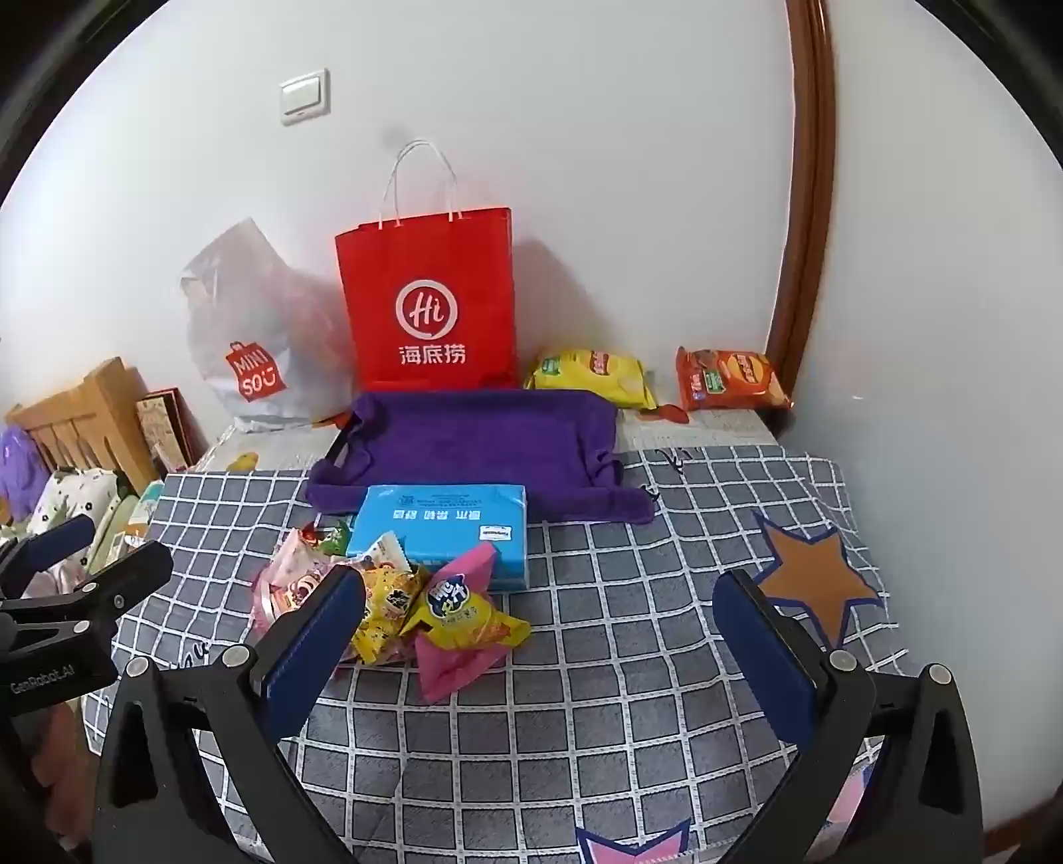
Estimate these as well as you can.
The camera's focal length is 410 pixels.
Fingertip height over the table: 20.4 centimetres
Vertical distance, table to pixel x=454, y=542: 5.4 centimetres
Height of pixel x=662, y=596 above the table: 0.0 centimetres
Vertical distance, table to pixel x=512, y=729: 0.0 centimetres
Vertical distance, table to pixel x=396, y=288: 18.5 centimetres
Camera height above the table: 31.3 centimetres
